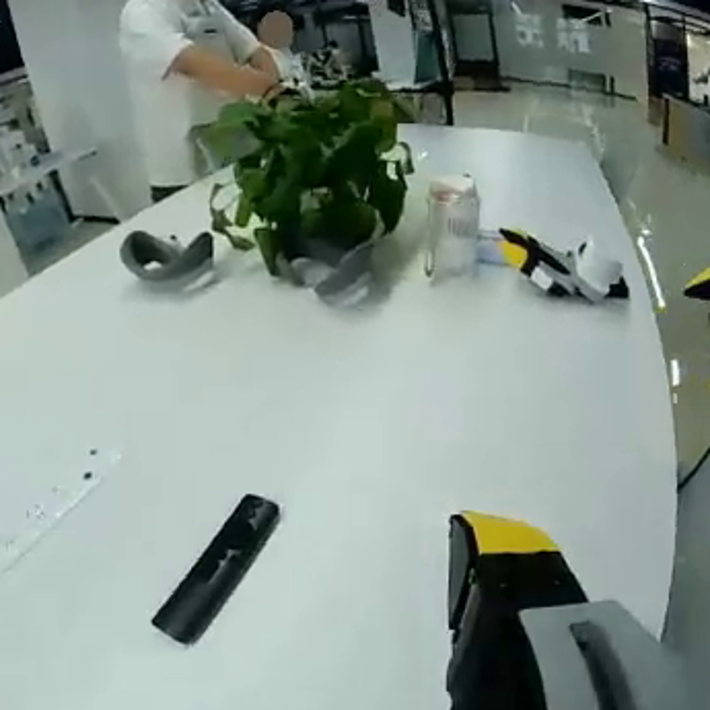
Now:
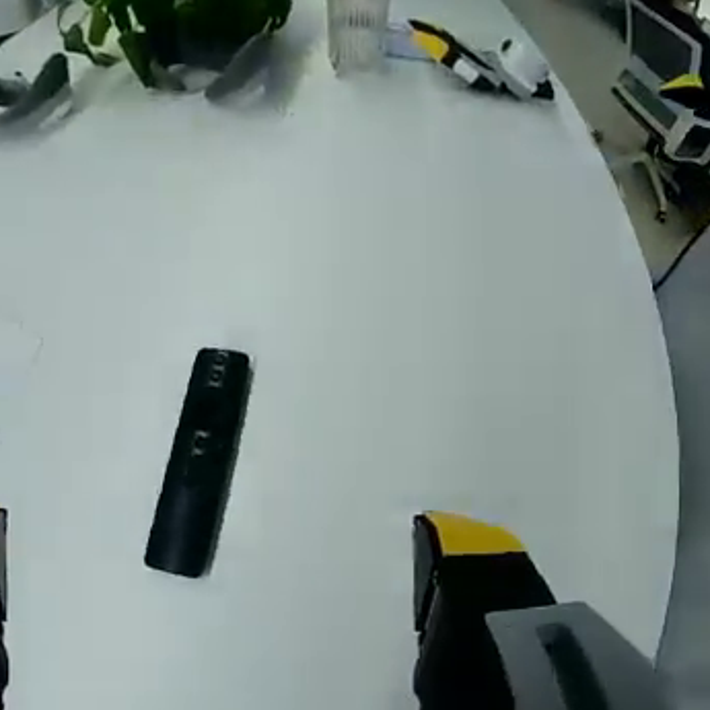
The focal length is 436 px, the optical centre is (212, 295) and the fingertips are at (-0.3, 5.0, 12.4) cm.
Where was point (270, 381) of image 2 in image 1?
[291, 527]
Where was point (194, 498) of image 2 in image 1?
[205, 590]
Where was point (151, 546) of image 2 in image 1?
[159, 615]
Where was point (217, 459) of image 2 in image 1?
[232, 569]
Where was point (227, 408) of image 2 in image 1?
[253, 537]
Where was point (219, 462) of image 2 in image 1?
[233, 571]
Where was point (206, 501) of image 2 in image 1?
[213, 593]
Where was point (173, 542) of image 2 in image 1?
[178, 615]
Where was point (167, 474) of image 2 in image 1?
[191, 571]
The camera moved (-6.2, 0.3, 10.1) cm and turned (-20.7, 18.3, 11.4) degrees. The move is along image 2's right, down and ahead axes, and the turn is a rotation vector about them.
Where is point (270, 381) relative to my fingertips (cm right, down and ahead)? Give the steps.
Match in image 1: (291, 527)
Lens distortion: too large to triangulate
Depth ~ 29.1 cm
Right of the camera = (x - centre x) * depth / focal length = (270 - 212) * 29.1 / 436 = 3.9 cm
Down from the camera = (y - centre y) * depth / focal length = (381 - 295) * 29.1 / 436 = 5.7 cm
From the fingertips = (right, down, depth) - fingertips = (3.9, 5.7, 29.1) - (-0.3, 5.0, 12.4) = (4.2, 0.7, 16.7) cm
Between the fingers? no
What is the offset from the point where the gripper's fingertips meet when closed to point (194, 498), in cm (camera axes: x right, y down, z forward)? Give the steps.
Match in image 1: (205, 590)
Lens distortion: too large to triangulate
Depth ~ 24.7 cm
Right of the camera ~ -1.1 cm
Down from the camera ~ 12.4 cm
From the fingertips = (right, down, depth) - fingertips = (-1.1, 12.4, 24.7) - (-0.3, 5.0, 12.4) = (-0.8, 7.4, 12.3) cm
Between the fingers? no
